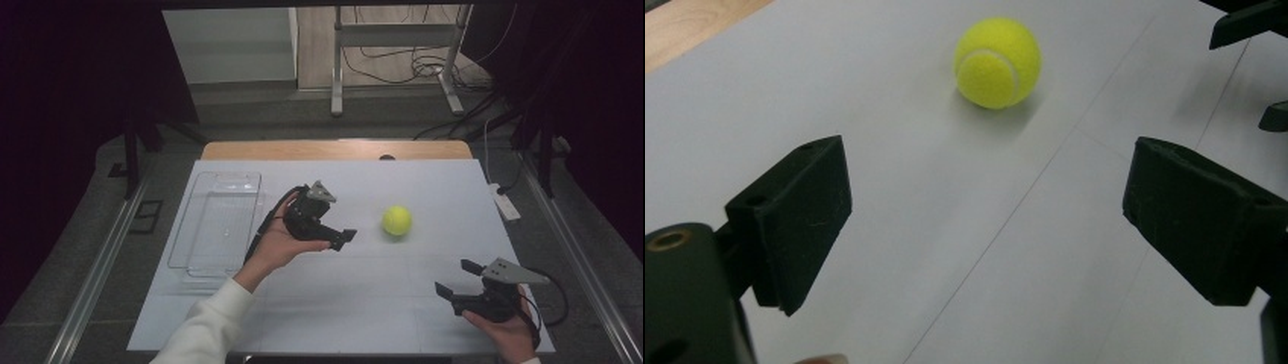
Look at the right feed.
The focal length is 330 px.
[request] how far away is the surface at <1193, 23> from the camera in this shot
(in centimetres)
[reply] The camera is 35.3 centimetres from the surface at <1193, 23>.
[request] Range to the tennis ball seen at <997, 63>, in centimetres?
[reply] Somewhere near 22.4 centimetres.
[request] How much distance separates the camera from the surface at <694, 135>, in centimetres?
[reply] Maybe 24.1 centimetres.
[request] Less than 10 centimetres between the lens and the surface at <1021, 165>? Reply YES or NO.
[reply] NO
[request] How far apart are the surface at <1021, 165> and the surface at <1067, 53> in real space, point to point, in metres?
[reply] It's about 0.137 metres.
